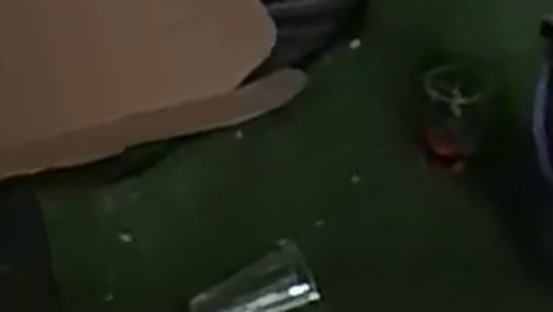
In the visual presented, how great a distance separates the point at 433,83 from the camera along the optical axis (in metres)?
0.944

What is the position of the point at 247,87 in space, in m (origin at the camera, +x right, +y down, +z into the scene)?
(-0.027, -0.065, 1.052)

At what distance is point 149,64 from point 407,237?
0.603m

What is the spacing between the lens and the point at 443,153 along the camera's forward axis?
0.953 m

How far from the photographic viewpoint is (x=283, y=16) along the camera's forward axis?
3.816ft

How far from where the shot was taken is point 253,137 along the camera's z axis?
1.005m

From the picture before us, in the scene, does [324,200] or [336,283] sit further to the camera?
[324,200]

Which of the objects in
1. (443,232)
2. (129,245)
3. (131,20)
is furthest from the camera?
(131,20)

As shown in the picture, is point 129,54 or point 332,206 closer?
point 332,206

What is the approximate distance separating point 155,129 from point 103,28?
25.1 centimetres

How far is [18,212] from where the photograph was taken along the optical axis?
88.7 centimetres

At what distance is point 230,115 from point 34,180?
0.648 ft

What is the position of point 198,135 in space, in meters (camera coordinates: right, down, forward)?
(-0.072, -0.019, 1.016)

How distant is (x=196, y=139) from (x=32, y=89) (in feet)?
1.292

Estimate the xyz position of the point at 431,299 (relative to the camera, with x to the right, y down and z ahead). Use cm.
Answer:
(10.8, 10.0, 77.3)

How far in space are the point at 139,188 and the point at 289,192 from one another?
0.431 feet

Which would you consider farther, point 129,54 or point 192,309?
point 129,54

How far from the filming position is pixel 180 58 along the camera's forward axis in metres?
1.330

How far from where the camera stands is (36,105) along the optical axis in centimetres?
136.8

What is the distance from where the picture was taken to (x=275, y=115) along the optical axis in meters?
1.014

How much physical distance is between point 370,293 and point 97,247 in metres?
0.233

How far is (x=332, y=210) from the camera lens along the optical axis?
0.899 metres

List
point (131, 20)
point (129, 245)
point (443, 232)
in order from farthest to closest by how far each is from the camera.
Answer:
point (131, 20) → point (129, 245) → point (443, 232)
